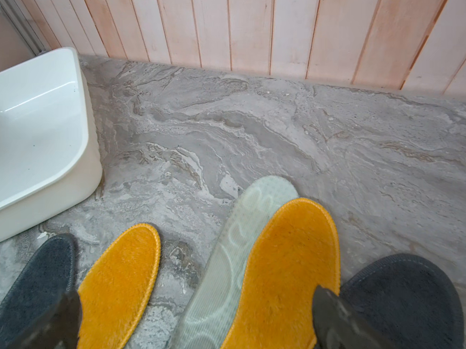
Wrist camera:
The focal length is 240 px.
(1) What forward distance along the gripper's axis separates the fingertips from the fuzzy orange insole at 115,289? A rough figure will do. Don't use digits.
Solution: eleven centimetres
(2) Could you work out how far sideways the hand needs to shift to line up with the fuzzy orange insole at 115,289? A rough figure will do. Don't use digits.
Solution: left by nine centimetres
